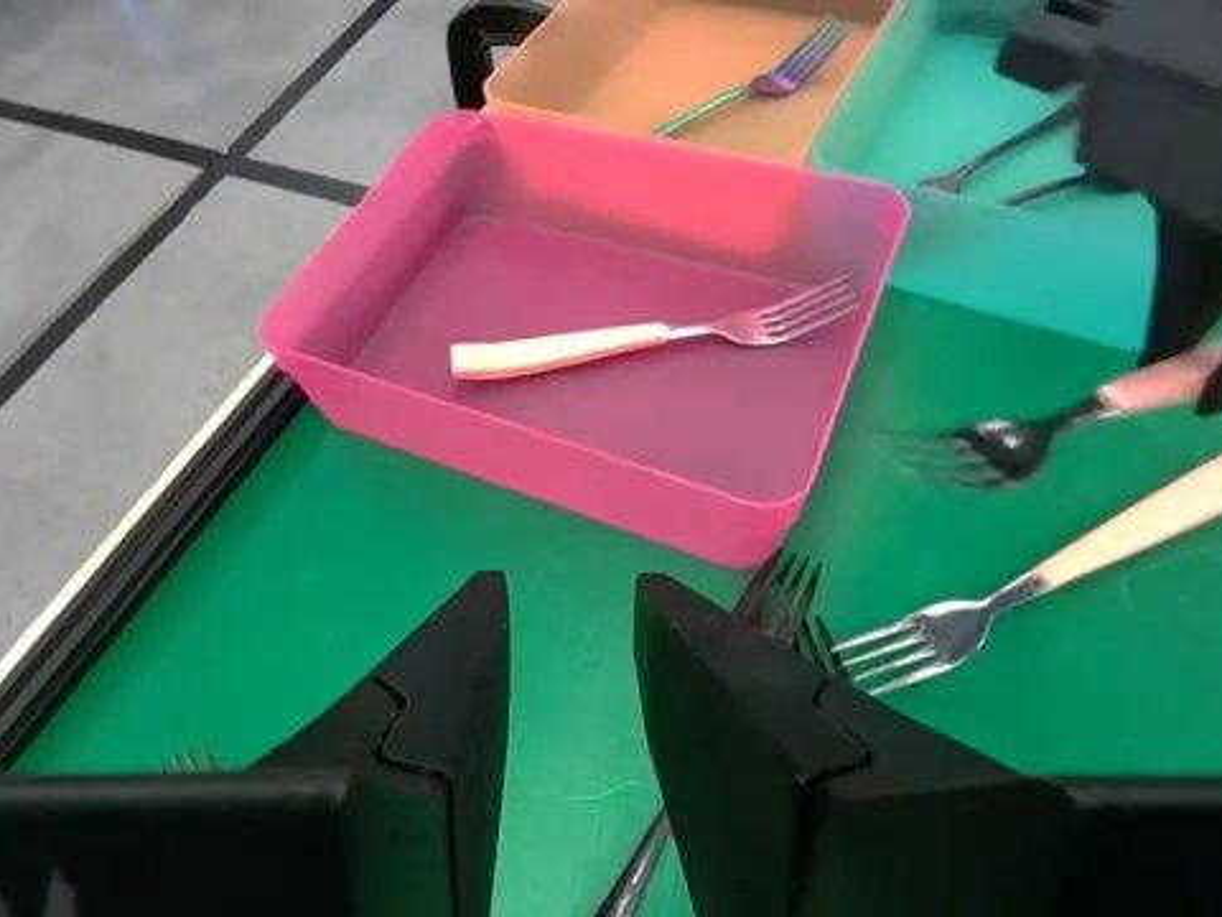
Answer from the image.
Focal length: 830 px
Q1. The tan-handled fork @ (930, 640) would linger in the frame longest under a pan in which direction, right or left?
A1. Right.

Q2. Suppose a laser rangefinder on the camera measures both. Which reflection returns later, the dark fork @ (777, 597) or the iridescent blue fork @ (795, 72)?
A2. The iridescent blue fork.

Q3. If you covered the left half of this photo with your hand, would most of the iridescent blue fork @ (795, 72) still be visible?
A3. Yes.

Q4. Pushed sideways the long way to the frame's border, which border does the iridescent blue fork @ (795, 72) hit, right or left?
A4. Left.

